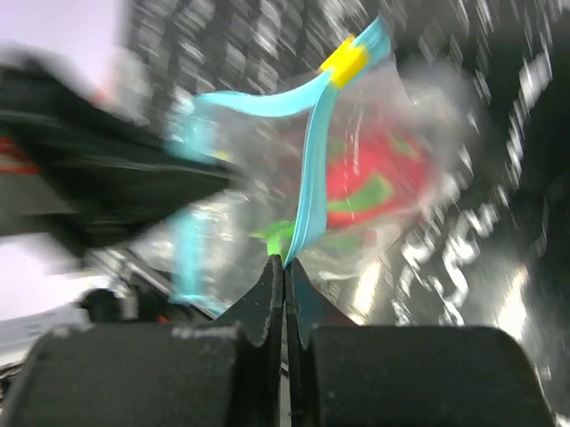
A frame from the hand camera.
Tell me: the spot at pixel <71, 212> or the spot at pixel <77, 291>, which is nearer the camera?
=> The spot at pixel <71, 212>
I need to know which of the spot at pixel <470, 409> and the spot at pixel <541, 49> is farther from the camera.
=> The spot at pixel <541, 49>
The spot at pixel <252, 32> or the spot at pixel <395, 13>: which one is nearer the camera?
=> The spot at pixel <395, 13>
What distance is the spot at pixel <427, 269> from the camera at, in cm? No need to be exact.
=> 35 cm
